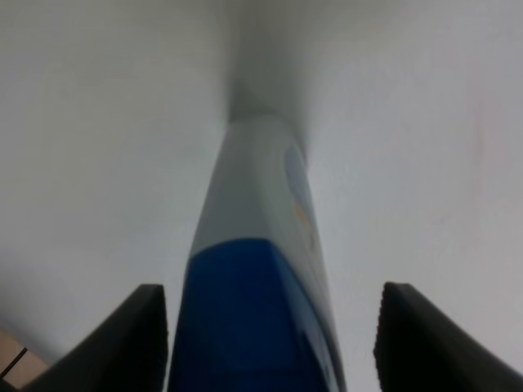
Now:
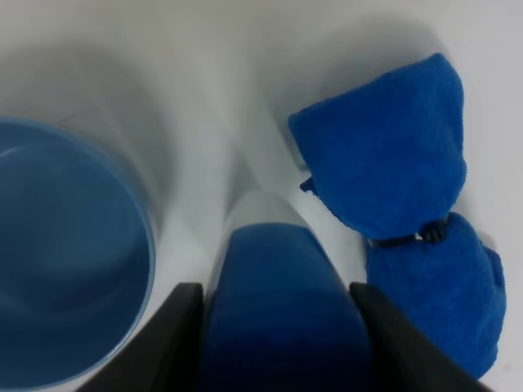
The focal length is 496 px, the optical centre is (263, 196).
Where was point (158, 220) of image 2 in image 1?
out of view
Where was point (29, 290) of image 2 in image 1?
out of view
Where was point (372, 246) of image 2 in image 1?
out of view
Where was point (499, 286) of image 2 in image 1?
out of view
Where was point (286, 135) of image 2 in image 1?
out of view
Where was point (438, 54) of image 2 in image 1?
out of view
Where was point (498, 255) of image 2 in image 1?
out of view
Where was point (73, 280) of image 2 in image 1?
out of view
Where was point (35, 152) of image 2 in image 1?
out of view
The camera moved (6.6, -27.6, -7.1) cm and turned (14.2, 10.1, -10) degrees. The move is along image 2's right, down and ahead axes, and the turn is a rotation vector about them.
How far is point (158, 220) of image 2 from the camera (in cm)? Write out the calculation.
Same point in image 1: out of view, so can't triangulate
Estimated depth ≈ 25.7 cm
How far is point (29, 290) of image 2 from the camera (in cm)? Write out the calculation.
Same point in image 1: out of view, so can't triangulate
Estimated depth ≈ 24.9 cm
